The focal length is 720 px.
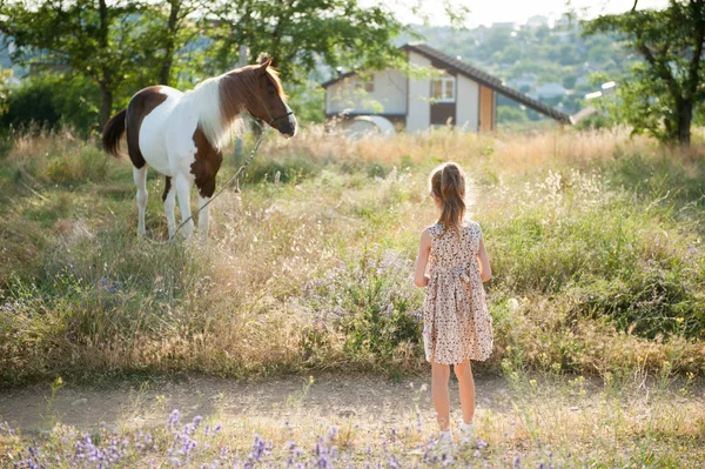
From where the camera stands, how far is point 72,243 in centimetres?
640

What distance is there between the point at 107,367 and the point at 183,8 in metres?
11.9

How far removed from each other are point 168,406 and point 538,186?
202 inches

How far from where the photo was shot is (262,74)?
6688 mm

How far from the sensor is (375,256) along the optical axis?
20.0 feet

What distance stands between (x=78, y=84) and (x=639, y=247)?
1534 cm

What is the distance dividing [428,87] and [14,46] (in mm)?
26304

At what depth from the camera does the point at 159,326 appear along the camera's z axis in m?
5.15

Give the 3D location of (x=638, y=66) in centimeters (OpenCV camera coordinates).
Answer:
(533, -313, 1334)

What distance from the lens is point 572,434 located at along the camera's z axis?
12.6 feet

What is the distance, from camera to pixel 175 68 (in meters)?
16.3

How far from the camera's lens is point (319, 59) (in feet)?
51.3

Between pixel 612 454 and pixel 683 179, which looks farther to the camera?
pixel 683 179

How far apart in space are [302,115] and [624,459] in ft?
93.2

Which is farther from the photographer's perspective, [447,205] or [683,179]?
[683,179]

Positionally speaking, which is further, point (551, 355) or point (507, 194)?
point (507, 194)

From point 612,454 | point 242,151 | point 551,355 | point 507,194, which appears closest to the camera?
point 612,454

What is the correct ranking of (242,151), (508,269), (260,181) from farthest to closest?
(242,151) → (260,181) → (508,269)

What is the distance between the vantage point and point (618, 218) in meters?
6.77

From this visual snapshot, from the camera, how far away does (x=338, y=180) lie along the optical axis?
33.5 ft

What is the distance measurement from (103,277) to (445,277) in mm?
2957

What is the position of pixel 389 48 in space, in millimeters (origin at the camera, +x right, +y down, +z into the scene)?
(795, -3988, 15391)

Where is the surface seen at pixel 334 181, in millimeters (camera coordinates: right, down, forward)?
(-257, -747, 10125)
